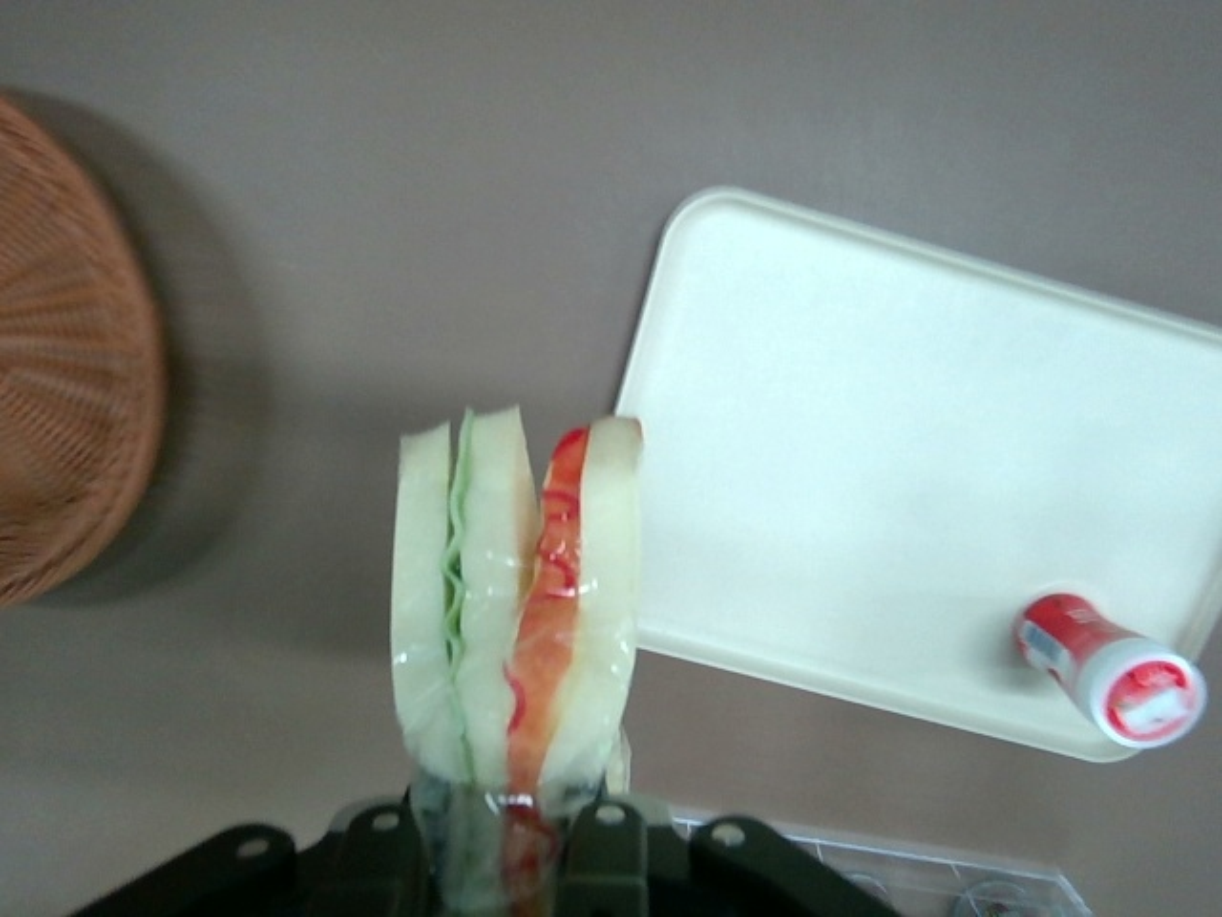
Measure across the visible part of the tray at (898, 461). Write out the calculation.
True size ≈ 26.7 cm
Edges: (872, 705), (983, 264)
Apparent size = √((983 - 872)² + (705 - 264)²) = 455 px
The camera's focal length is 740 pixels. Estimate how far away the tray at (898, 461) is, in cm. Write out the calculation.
Distance = focal length · true size / apparent size = 740 · 26.7 / 455 = 43.4 cm
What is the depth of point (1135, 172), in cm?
38.7
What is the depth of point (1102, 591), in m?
0.44
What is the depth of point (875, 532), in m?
0.43
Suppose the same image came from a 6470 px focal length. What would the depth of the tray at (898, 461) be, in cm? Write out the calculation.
Distance = focal length · true size / apparent size = 6470 · 26.7 / 455 = 379.7 cm
